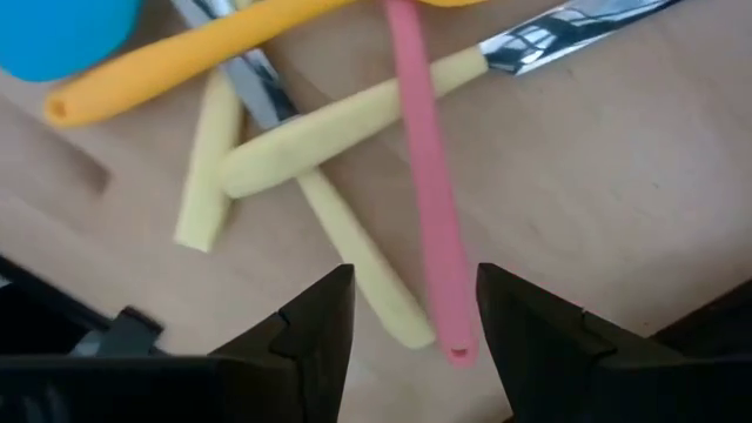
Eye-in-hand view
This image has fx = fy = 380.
To aim the arm at the orange handle located at (176, 53), jog it 3 inches left and 2 inches up.
The approach-axis offset between the TCP and the orange handle located at (176, 53) is 2 inches.
The arm brings its fingertips to the blue spoon by translating the gripper 5 inches left, 3 inches up and 2 inches forward.
Measured from the camera, the pink handle located at (425, 201) is 6 inches away.
